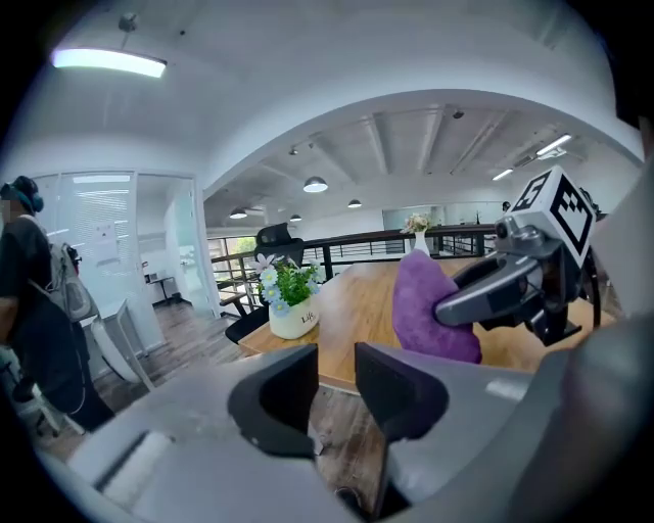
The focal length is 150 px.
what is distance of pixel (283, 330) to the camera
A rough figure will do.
34 centimeters
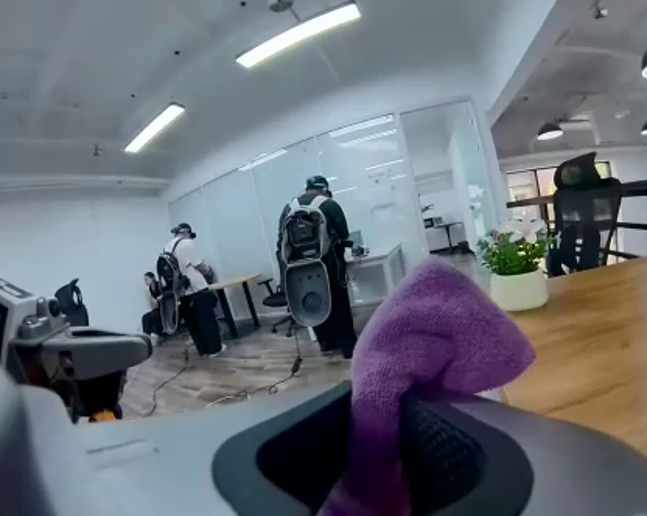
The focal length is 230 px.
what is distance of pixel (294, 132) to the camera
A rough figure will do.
318 centimeters
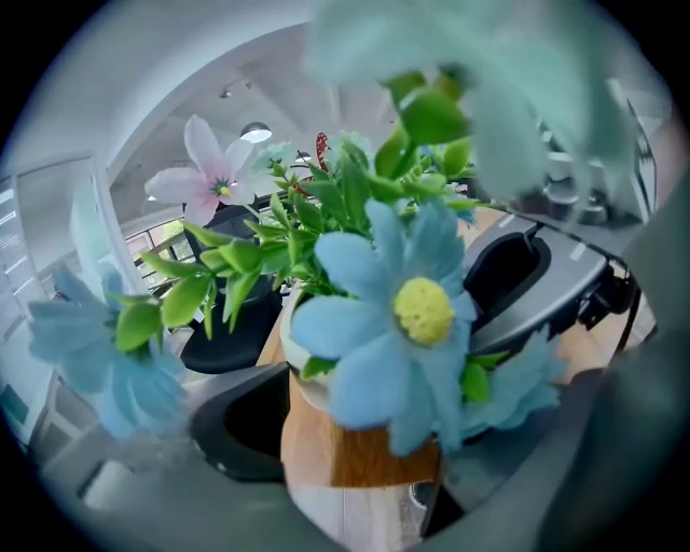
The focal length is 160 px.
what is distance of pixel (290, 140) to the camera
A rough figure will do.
395 centimeters
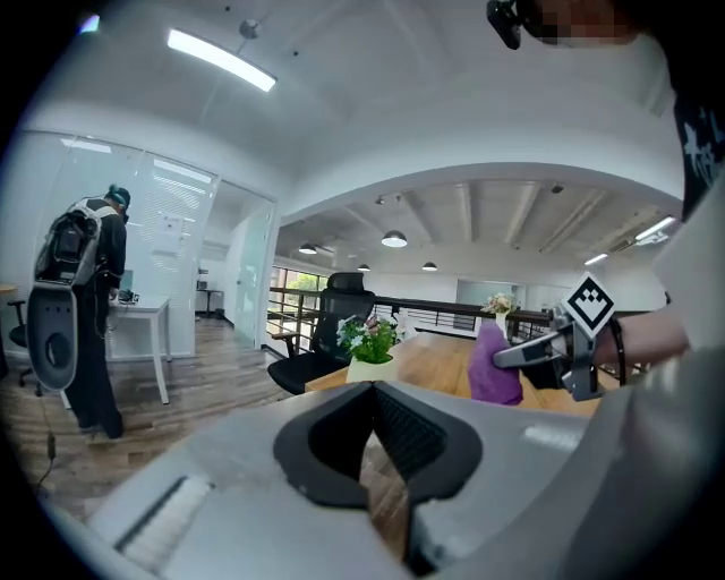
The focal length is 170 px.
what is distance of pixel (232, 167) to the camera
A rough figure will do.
170 centimeters
